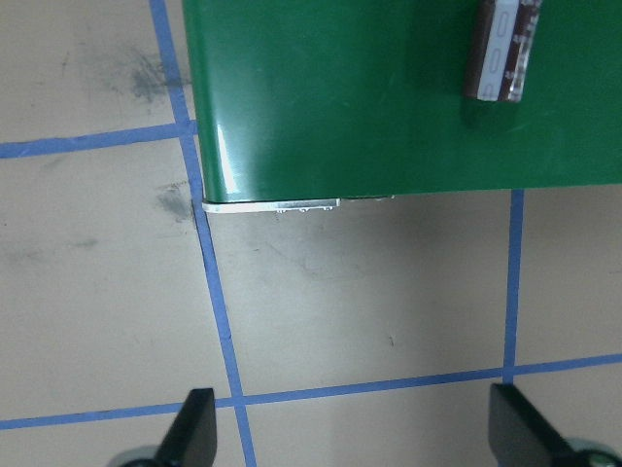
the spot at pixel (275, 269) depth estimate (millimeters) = 358
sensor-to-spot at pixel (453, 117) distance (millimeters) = 254
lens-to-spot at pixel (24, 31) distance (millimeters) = 295
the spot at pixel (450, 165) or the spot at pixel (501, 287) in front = spot at pixel (450, 165)
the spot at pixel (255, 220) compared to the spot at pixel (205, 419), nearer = spot at pixel (205, 419)
